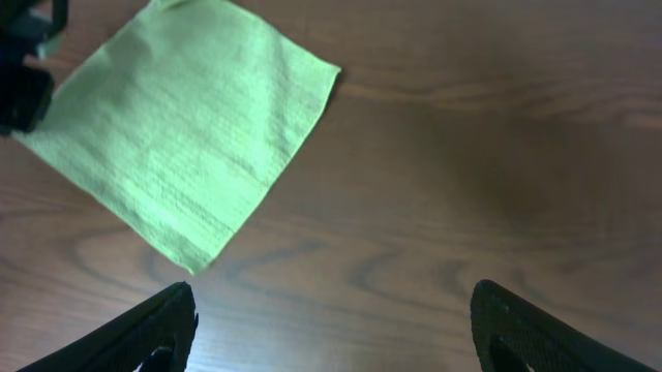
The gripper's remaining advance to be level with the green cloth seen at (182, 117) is 13 in.
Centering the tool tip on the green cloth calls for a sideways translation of 7 in left.
